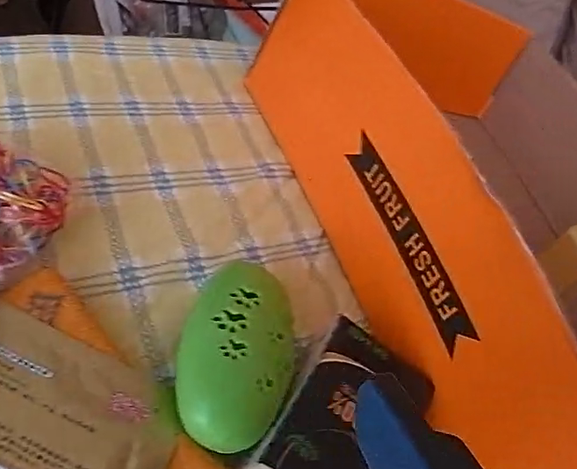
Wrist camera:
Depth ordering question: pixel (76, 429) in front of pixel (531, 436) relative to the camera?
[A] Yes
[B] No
[A] Yes
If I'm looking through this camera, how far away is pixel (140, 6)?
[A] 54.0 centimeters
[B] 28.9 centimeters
[A] 54.0 centimeters
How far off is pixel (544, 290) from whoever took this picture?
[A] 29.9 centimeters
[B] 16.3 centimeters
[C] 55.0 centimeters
[B] 16.3 centimeters
